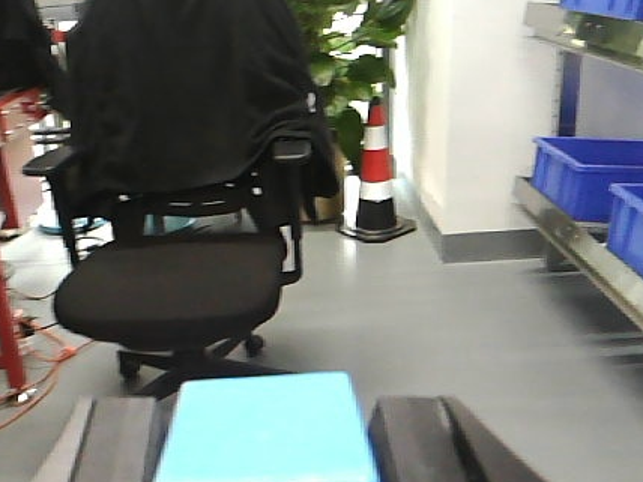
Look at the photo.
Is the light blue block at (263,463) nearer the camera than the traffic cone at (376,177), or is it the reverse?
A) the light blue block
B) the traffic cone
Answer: A)
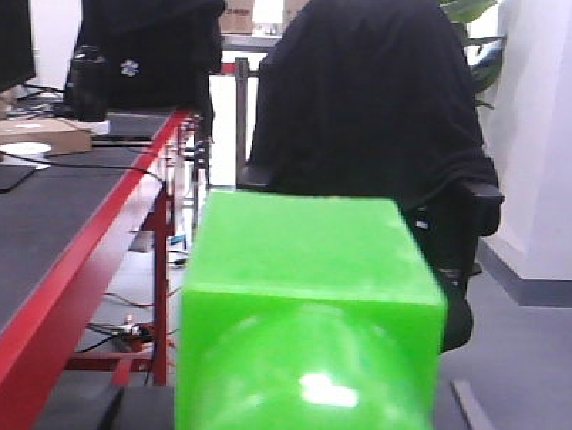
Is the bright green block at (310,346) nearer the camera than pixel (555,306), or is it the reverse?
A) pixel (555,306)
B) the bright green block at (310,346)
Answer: B)
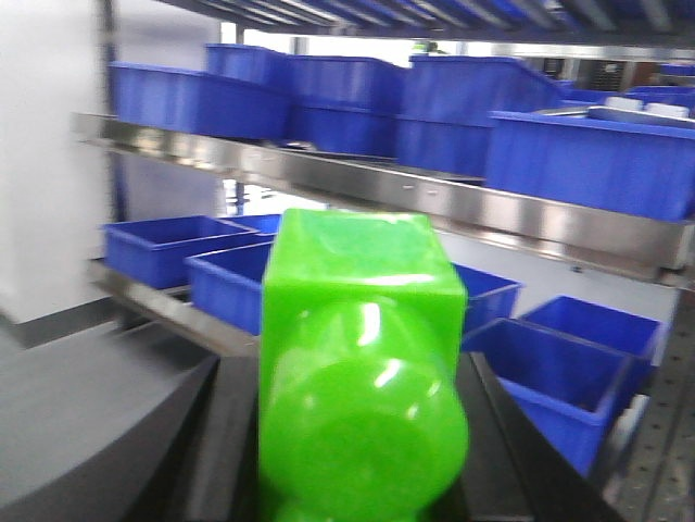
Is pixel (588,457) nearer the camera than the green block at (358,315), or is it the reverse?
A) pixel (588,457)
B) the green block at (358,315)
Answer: B)
